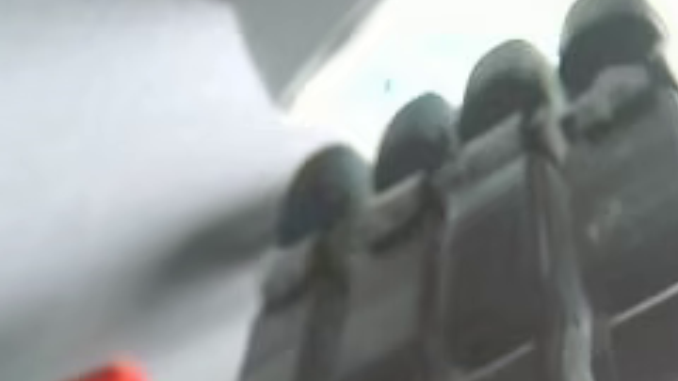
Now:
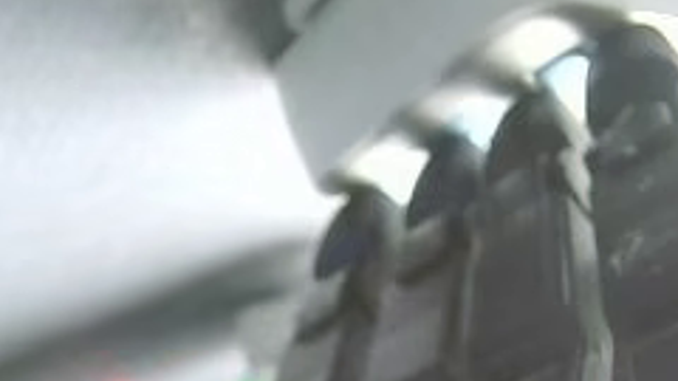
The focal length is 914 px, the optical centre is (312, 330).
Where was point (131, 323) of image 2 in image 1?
[124, 286]
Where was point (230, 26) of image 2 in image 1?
out of view
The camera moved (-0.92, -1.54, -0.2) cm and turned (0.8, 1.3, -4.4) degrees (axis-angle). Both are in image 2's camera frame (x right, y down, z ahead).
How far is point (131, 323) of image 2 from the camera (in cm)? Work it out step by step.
Match in image 1: (124, 286)
Lens distortion: small
Without the rotation = (124, 286) rotated by (-0.8, -1.3, 4.4) degrees = (106, 283)
Disparity in y = 283 - 323 = -40 px
Pixels from centre = 283 - 330 = -47 px
Depth = (focal length · move down - pixels from centre · move ahead) / disparity = (914 · (-1.54) - (-47) · (-0.2)) / (-40) = (-1407.56 - 9.4) / (-40) = -1416.96 / (-40) = 35.4 cm
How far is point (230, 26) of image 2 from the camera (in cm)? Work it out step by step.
Match in image 1: out of view, so can't triangulate
Depth ≈ 19.1 cm
